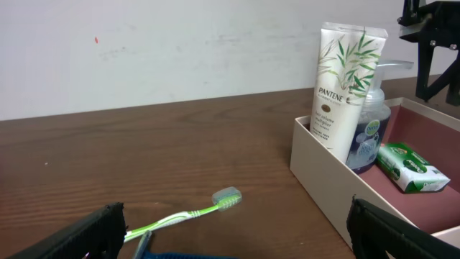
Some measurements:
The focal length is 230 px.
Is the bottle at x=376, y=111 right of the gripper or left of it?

Right

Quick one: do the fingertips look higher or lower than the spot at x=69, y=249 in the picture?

Higher

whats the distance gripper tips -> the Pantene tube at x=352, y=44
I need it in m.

0.233 m

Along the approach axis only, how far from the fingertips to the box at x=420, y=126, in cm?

24.5 cm

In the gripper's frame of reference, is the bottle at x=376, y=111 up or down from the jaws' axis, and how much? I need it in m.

Down: 0.040 m

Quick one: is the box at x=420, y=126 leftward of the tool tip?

No

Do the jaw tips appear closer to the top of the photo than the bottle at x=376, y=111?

No

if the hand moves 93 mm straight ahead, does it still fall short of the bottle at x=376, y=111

Yes

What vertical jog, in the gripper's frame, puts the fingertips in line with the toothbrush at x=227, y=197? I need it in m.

Down: 0.149 m

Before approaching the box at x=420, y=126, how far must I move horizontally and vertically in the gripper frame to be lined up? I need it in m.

Right: 0.285 m; down: 0.077 m

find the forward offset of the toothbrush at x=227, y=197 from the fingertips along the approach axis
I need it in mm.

174 mm

